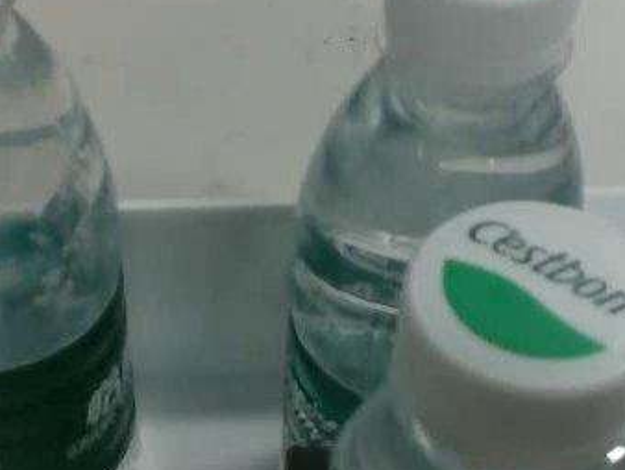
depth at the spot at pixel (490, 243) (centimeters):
15
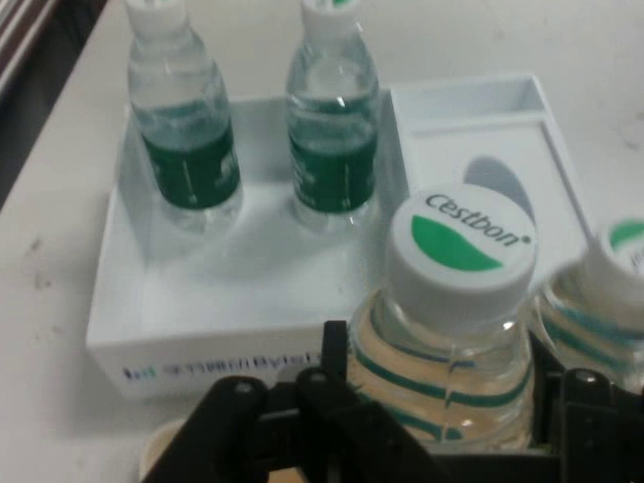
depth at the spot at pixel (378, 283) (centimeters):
45
